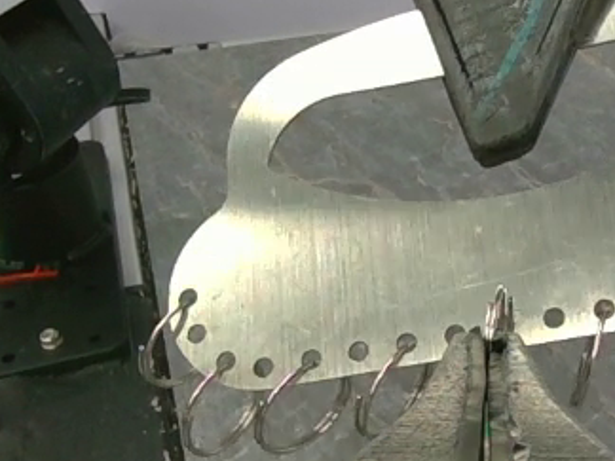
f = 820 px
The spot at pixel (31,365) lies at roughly 44 cm from the camera.
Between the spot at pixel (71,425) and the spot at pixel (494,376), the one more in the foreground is the spot at pixel (494,376).
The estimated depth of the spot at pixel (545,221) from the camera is 16 cm.
